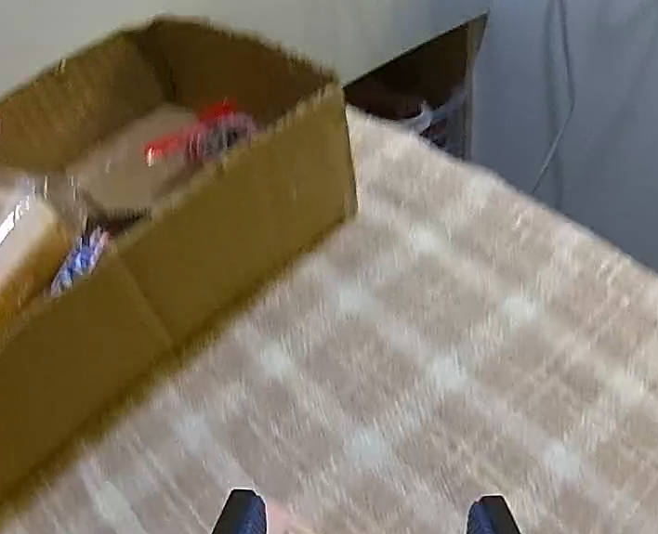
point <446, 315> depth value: 0.205 meters.
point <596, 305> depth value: 0.198 meters.
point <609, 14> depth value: 0.530 meters.
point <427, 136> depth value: 0.750 meters.
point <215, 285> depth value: 0.204 meters.
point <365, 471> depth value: 0.170 meters.
